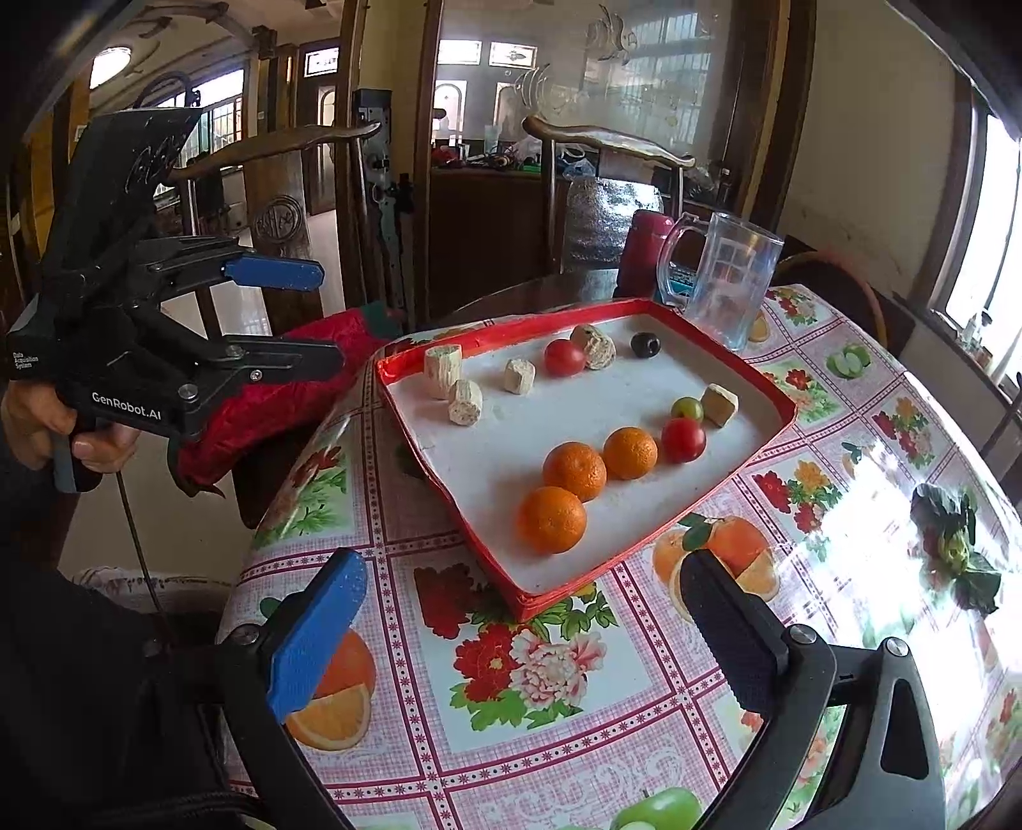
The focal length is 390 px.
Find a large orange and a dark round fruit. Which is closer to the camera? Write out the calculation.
Large orange: at (573, 465), depth ≈ 21.2 cm
Dark round fruit: at (644, 344), depth ≈ 34.6 cm
Comparison: 21.2 < 34.6
Closer to the camera: large orange
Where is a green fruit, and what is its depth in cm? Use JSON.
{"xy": [686, 407], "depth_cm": 27.6}
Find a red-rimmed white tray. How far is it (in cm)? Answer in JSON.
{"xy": [484, 468], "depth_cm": 24.4}
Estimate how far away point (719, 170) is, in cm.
117.9
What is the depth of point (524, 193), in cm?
105.6
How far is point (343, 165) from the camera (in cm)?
83.5
